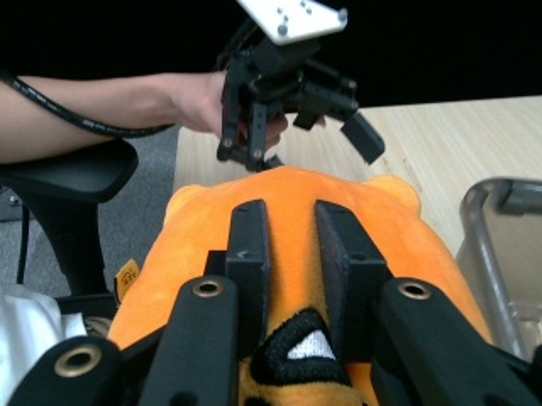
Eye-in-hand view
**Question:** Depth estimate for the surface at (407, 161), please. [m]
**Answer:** ~0.468 m

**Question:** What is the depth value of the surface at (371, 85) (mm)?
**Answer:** ~1219 mm

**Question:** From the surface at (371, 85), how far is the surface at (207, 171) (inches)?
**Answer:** ~36.7 in

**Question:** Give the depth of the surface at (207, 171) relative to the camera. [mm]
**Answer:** ~456 mm

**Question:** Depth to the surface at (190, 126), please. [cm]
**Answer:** ~36.1 cm

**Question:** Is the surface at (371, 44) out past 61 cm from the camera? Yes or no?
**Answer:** yes

